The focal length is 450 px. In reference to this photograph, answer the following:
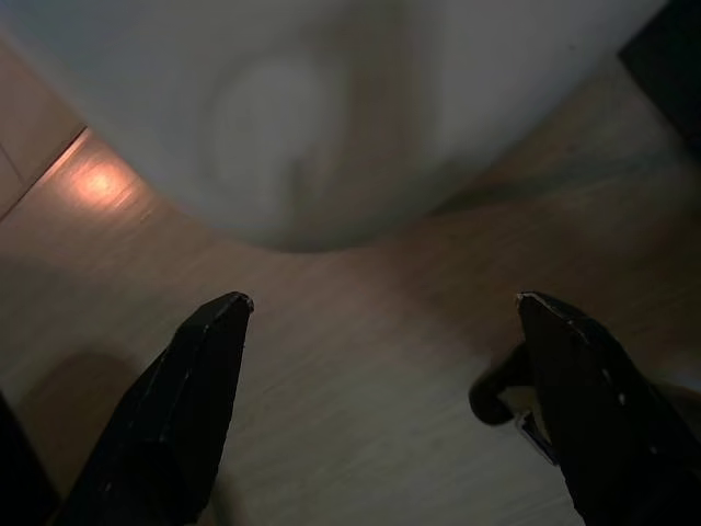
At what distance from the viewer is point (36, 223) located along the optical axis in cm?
88.8

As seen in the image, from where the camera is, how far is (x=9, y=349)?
2.982ft

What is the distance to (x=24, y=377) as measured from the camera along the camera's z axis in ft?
2.96

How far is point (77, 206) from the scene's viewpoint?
0.86 m

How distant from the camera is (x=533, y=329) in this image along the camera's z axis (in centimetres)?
10.5

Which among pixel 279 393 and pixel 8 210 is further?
pixel 8 210

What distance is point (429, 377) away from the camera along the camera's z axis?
0.65 m

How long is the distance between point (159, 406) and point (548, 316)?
0.261 feet

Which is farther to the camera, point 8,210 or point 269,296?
point 8,210

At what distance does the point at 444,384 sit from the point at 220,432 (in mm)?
592

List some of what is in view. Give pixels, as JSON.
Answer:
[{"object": "wooden floor", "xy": [330, 416]}]

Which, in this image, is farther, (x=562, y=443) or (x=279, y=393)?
(x=279, y=393)

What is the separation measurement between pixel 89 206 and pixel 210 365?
913mm

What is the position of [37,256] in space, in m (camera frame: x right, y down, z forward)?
(-0.640, -0.008, 0.891)

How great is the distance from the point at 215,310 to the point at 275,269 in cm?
62.3

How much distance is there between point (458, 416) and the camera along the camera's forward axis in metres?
0.64

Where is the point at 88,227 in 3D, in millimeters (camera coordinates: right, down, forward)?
(-514, -65, 853)

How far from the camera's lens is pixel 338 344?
2.240 feet
